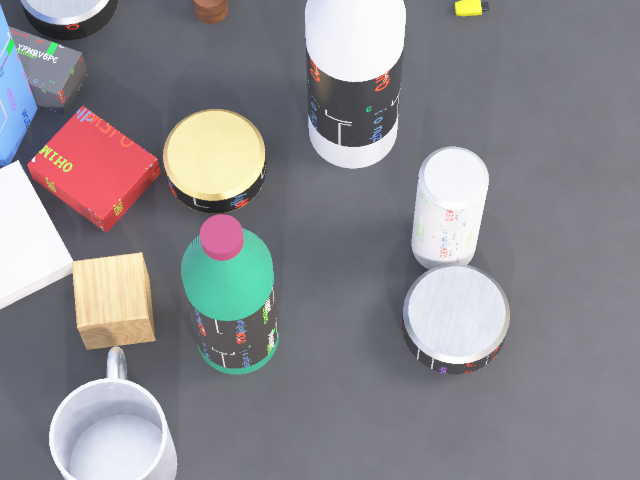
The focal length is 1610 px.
> Guess how far the cube at (x=113, y=301) is from the lens.
Depth: 1.3 meters.
> Guess how far the plug at (x=470, y=7) is from the lens.
Depth: 1.4 meters.
> Guess how far the can at (x=455, y=319) is from the lens.
Depth: 1.3 meters.
> Guess how far the spot at pixel (x=542, y=347) is from the lens.
Depth: 1.3 meters.
